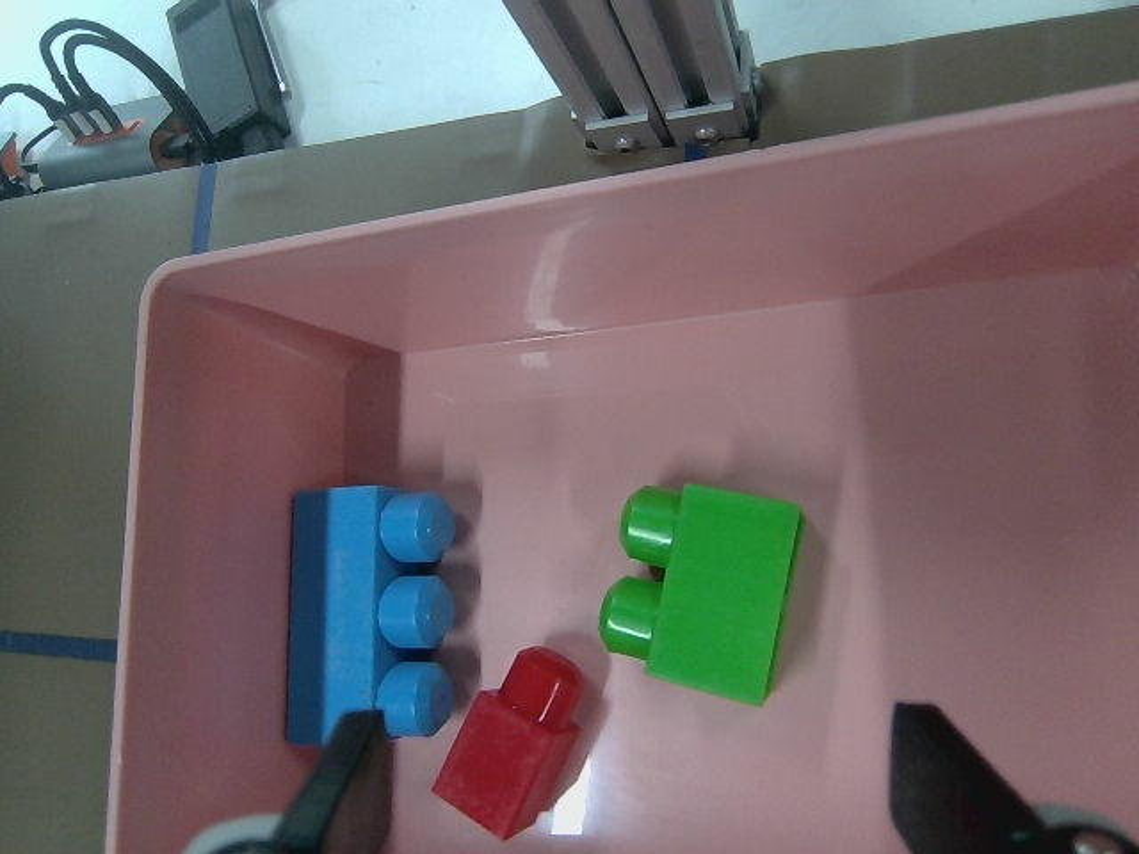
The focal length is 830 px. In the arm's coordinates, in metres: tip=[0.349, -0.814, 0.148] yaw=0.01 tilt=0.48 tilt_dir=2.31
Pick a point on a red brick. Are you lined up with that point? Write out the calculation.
Red brick: pixel (516, 744)
Where the gripper would land: (724, 687)
Offset right in the picture ~ -0.073 m
Offset up in the picture ~ -0.020 m
Picture right, in the arm's axes = (cos(yaw), sin(yaw)) = (cos(0.01), sin(0.01)) = (1.000, 0.010)
Picture up, in the arm's axes = (-sin(yaw), cos(yaw)) = (-0.010, 1.000)
Move = offset right * picture right + offset up * picture up = -0.073 * (1.000, 0.010) + (-0.020) * (-0.010, 1.000) = (-0.073, -0.021) m
New position = tip + move = (0.349, -0.814) + (-0.073, -0.021) = (0.276, -0.835) m
Length of the move = sqrt((-0.073)**2 + (-0.021)**2) = 0.076 m
Lined up (within 0.02 m)? 0.076 >= 0.02, so no
